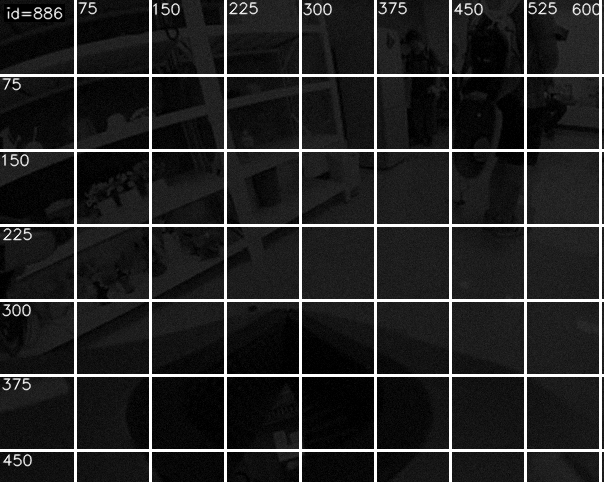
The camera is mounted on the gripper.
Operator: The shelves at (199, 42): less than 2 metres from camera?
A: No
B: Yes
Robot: B
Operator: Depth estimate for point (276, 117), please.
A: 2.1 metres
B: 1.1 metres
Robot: A
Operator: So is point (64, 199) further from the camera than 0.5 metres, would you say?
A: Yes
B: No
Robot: A
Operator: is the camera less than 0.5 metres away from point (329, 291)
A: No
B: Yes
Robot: A
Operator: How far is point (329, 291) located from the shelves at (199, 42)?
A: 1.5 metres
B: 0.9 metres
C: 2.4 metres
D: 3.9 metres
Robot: A
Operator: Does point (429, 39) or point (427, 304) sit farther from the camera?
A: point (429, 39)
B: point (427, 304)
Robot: A
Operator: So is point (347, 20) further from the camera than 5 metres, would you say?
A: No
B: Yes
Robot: A
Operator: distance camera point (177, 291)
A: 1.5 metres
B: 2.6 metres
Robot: A
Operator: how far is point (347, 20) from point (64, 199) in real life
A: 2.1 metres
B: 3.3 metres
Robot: B
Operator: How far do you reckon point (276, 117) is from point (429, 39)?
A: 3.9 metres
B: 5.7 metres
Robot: A
